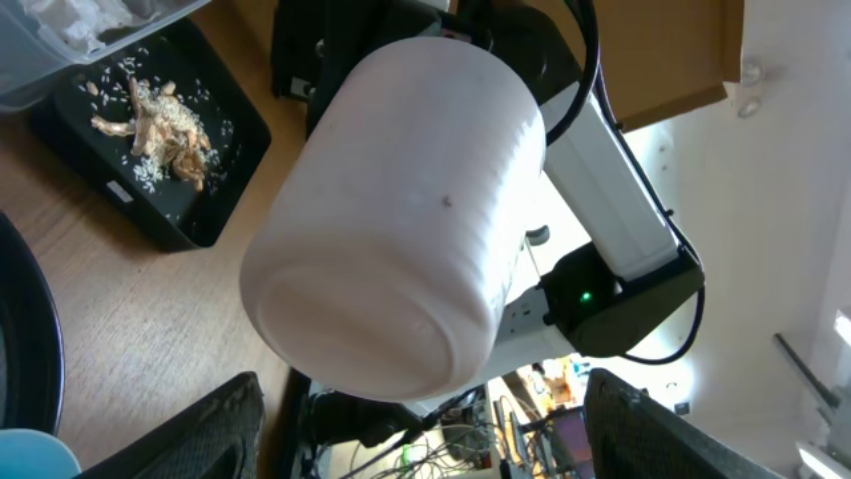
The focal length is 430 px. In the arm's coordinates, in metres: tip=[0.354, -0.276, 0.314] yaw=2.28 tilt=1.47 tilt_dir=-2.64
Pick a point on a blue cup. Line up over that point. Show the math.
Blue cup: at (36, 458)
Going straight down, the gripper lands at: (422, 393)
Offset right in the picture ≈ 0.047 m, after correcting for the viewing angle (in raw pixels, the point is left of the landing spot)
Offset up in the picture ≈ 0.050 m, after correcting for the viewing angle (in raw pixels, the point is below the landing spot)
Picture right, in the arm's axes = (cos(yaw), sin(yaw)) = (cos(2.28), sin(2.28)) = (-0.651, 0.759)
Picture up, in the arm's axes = (-sin(yaw), cos(yaw)) = (-0.759, -0.651)
Move = offset right * picture right + offset up * picture up = 0.047 * (-0.651, 0.759) + 0.050 * (-0.759, -0.651) = (-0.069, 0.003) m
New position = tip + move = (0.354, -0.276) + (-0.069, 0.003) = (0.285, -0.273) m
Length of the move = sqrt((-0.069)^2 + 0.003^2) = 0.069 m
Already lined up (within 0.02 m)? 0.069 >= 0.02, so no
